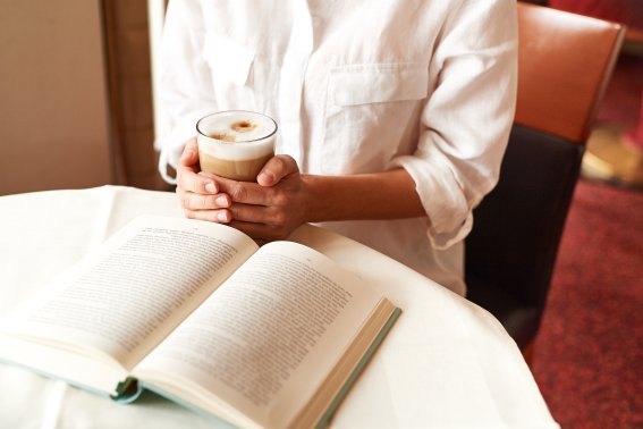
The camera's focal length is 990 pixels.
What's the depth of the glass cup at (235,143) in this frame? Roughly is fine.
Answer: The depth is 104 centimeters.
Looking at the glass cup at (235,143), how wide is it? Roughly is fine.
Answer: I'd estimate 8 centimeters.
